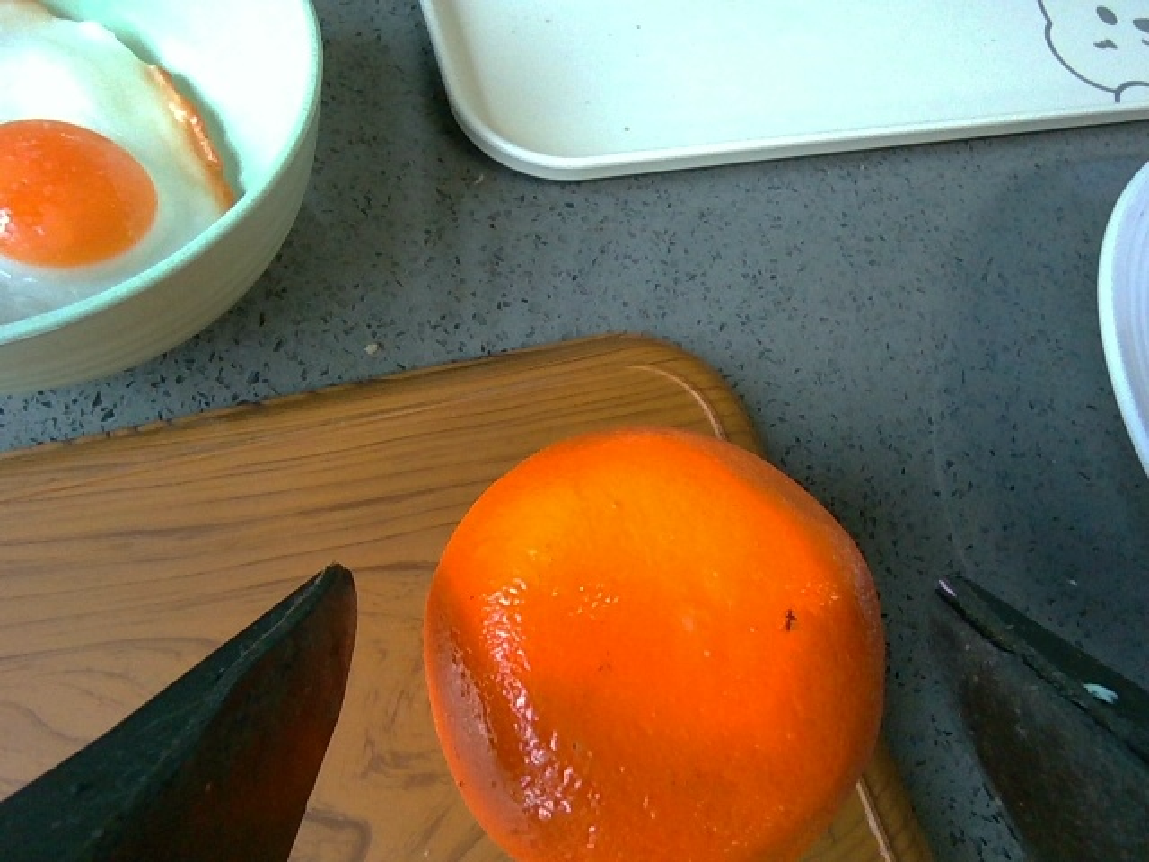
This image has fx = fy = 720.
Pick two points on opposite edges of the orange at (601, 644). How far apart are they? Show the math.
True size ~ 6.5 cm
Endpoints: (424, 644), (884, 644)
Apparent size = 884 - 424 = 460 px
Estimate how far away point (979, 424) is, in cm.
20.6
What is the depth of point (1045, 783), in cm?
7.8
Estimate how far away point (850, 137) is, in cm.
23.4
